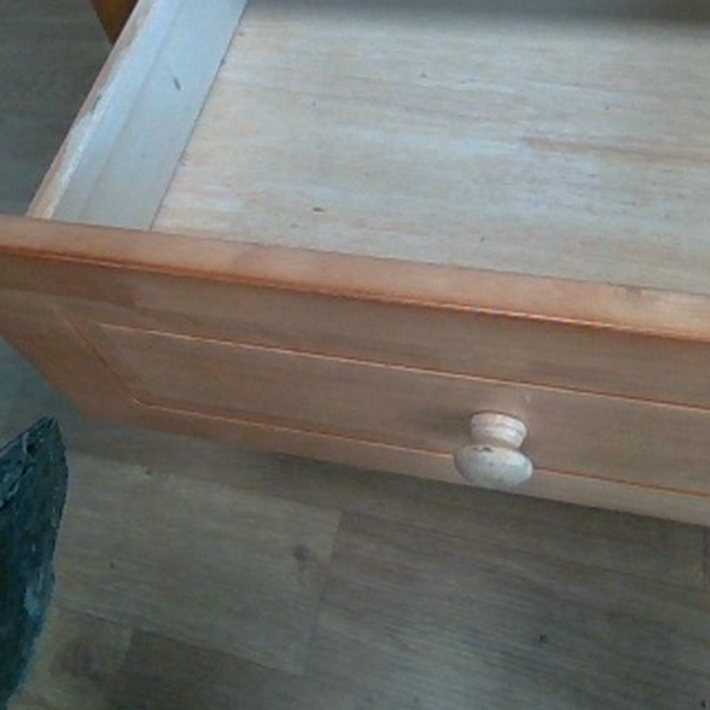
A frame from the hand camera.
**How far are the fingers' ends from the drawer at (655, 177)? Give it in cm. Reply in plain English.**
30.5 cm from the fingertips.

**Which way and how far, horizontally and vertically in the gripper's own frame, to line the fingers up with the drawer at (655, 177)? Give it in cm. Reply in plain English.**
Move the gripper 12.7 cm to the right and 9.2 cm down.

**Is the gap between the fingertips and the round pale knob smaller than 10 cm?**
no

